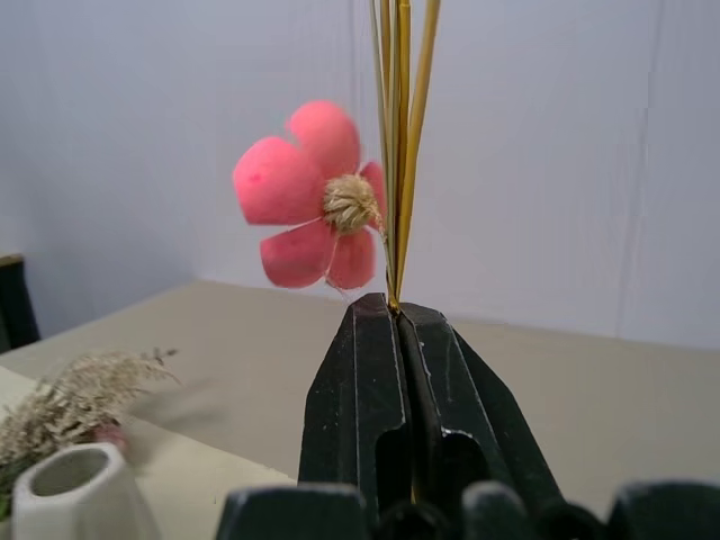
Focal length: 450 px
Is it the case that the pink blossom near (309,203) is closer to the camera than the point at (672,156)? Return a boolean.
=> true
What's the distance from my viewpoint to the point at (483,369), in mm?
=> 70 mm
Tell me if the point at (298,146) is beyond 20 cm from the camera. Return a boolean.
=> false
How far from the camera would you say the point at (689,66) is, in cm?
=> 49.3 cm
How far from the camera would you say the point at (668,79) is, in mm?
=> 504 mm
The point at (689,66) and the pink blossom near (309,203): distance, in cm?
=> 58.6 cm
